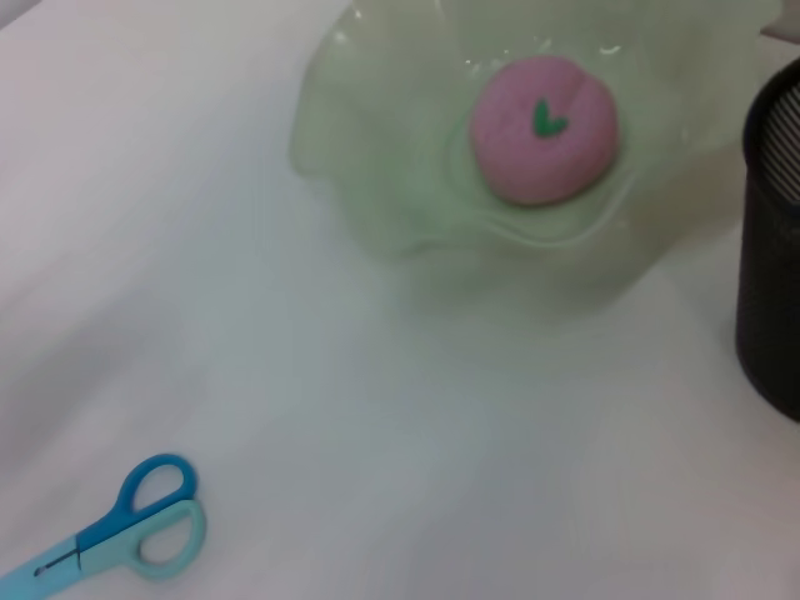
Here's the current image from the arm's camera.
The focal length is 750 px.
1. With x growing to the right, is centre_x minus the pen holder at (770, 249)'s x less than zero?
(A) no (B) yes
B
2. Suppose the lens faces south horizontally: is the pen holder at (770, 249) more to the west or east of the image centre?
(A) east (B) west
B
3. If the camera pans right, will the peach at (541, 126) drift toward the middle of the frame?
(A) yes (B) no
A
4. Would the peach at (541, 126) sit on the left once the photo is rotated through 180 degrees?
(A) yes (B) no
A
